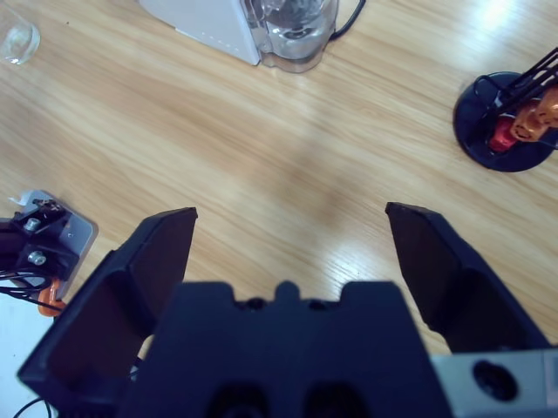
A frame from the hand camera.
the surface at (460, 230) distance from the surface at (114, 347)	32 centimetres.
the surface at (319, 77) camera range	31 centimetres.
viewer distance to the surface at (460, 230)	28 centimetres.
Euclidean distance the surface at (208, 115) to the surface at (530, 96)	32 centimetres.
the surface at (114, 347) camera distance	7 centimetres.
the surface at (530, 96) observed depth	21 centimetres.
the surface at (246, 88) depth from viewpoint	32 centimetres.
